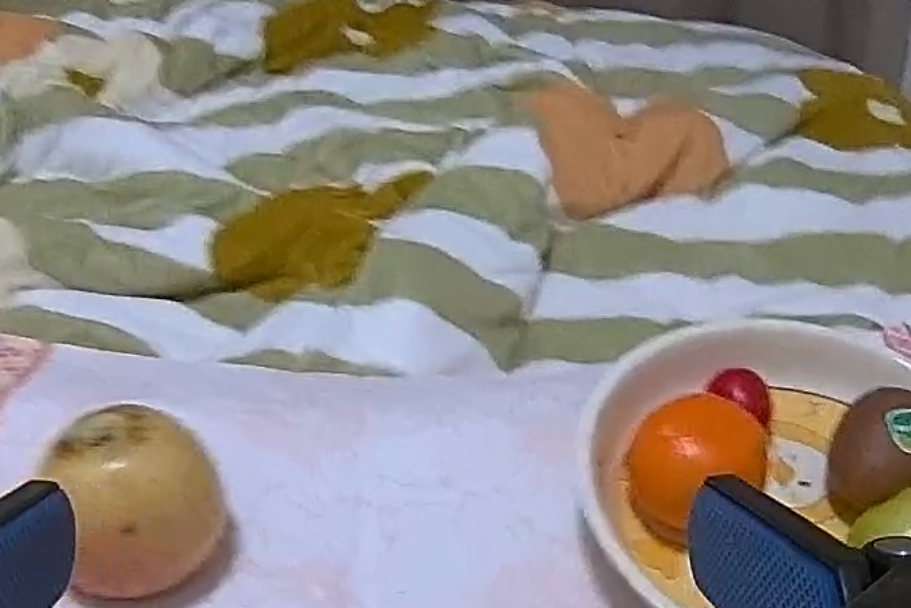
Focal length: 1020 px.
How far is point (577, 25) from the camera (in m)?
1.315
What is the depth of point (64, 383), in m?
0.473
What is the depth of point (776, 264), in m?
0.872
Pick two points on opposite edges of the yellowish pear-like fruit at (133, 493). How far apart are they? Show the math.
Real span ≈ 7.2 cm
Edge pixels: (107, 406), (164, 593)
Apparent span = √((164 - 107)² + (593 - 406)²) = 195 px
